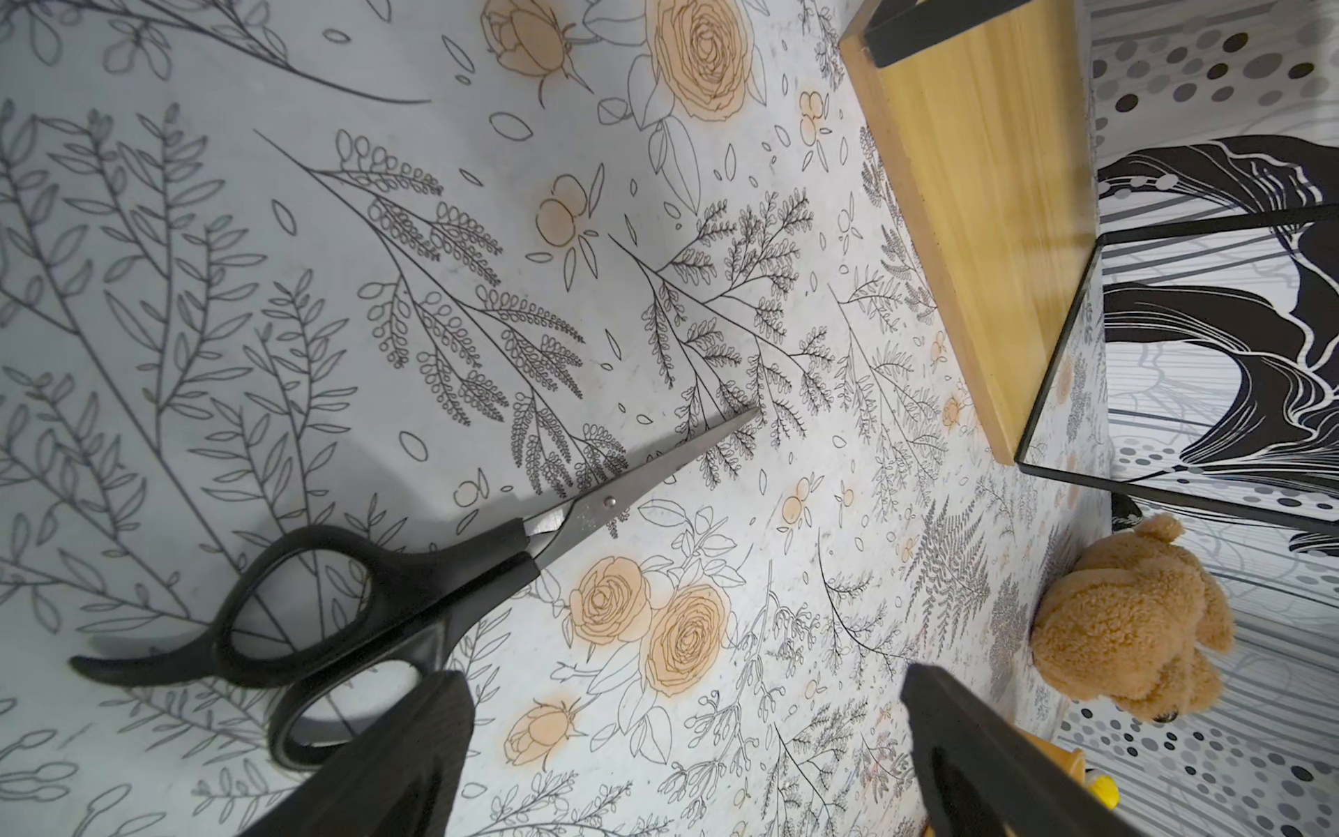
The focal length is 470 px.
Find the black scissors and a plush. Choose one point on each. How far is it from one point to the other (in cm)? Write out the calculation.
Black scissors: pixel (434, 591), depth ~ 10.8 cm
Plush: pixel (1127, 617), depth ~ 41.0 cm
Difference in the image plane ~ 46.4 cm
Depth difference = 41.0 - 10.8 = 30.2 cm
Straight-line distance = sqrt(difference in the image plane**2 + depth difference**2) = sqrt(46.4**2 + 30.2**2) = 55.4 cm
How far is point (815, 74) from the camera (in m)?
0.169
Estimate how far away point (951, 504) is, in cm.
30.1
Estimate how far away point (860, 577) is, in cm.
24.3
